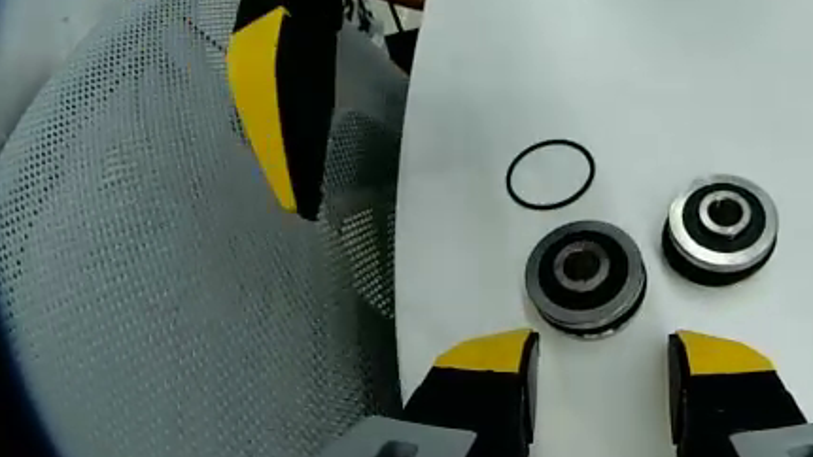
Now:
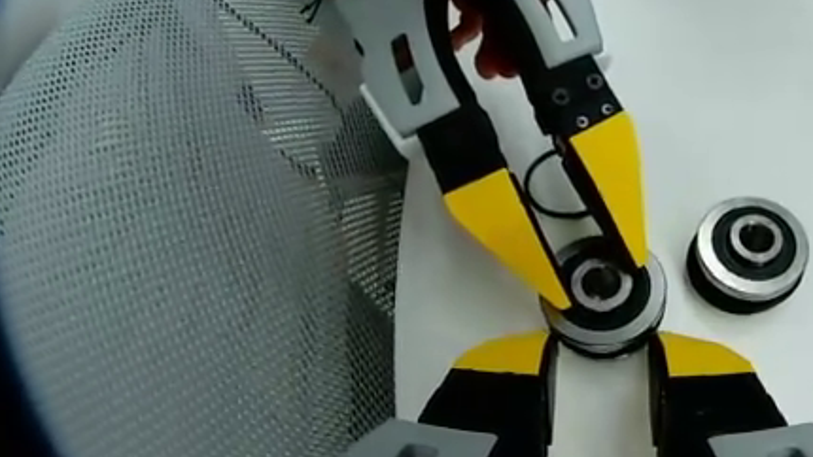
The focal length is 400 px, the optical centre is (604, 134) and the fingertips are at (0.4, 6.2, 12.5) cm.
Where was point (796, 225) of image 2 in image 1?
[765, 198]
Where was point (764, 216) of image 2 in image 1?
[732, 191]
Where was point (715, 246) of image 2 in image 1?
[686, 223]
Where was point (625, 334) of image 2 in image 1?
[608, 311]
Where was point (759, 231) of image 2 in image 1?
[727, 206]
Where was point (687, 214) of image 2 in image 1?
[658, 194]
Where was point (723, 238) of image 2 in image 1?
[693, 215]
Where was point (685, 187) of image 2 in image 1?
[652, 169]
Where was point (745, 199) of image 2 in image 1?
[714, 176]
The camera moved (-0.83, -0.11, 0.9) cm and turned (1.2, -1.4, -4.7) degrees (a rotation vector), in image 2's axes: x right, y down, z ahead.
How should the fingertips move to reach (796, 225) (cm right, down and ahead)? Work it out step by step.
Same point in image 1: (765, 198)
Lens distortion: too large to triangulate
Depth ≈ 13.3 cm
Right of the camera ≈ 7.1 cm
Down from the camera ≈ 3.4 cm
From the fingertips = (right, down, depth) - fingertips = (7.1, 3.4, 13.3) - (0.4, 6.2, 12.5) = (6.7, -2.8, 0.8) cm
Between the fingers? no
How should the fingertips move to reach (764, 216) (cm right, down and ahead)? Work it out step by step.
Same point in image 1: (732, 191)
Lens distortion: too large to triangulate
Depth ≈ 13.6 cm
Right of the camera ≈ 5.9 cm
Down from the camera ≈ 3.0 cm
From the fingertips = (right, down, depth) - fingertips = (5.9, 3.0, 13.6) - (0.4, 6.2, 12.5) = (5.5, -3.2, 1.1) cm
Between the fingers? no
